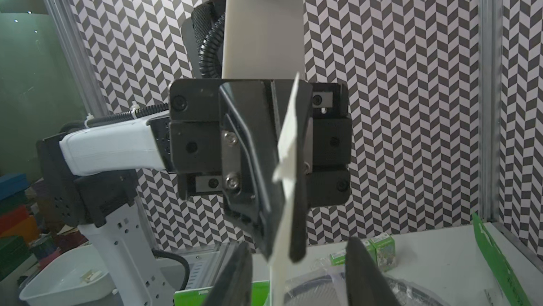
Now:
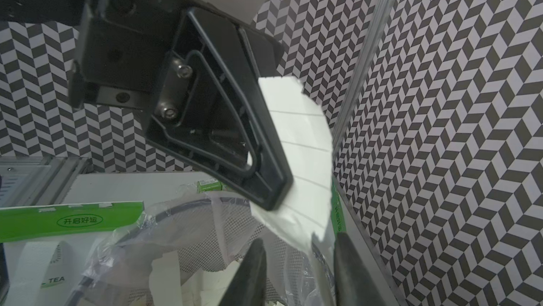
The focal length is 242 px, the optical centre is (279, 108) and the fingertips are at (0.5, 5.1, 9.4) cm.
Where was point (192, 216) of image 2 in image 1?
[315, 297]
